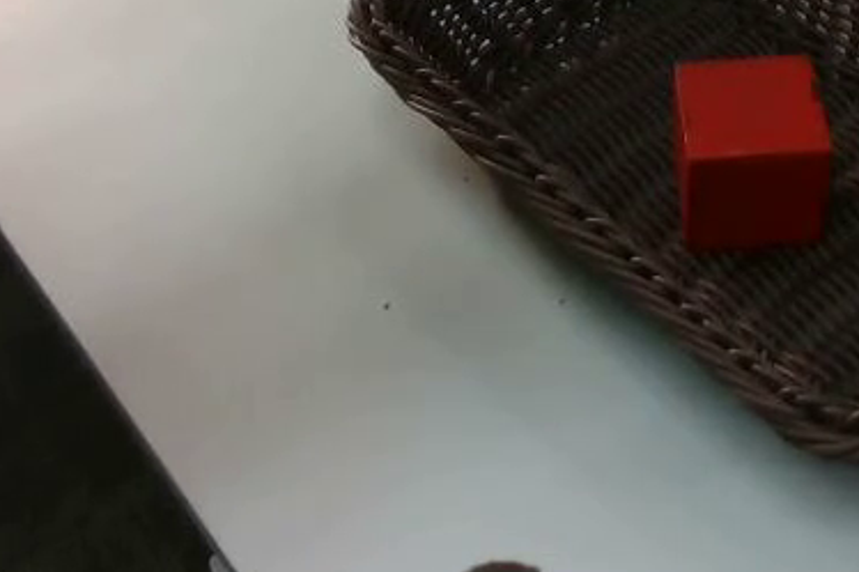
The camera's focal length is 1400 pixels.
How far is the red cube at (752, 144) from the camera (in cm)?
50.4
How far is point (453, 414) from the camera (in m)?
0.484
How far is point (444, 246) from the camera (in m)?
0.537
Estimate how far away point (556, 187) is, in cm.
47.6
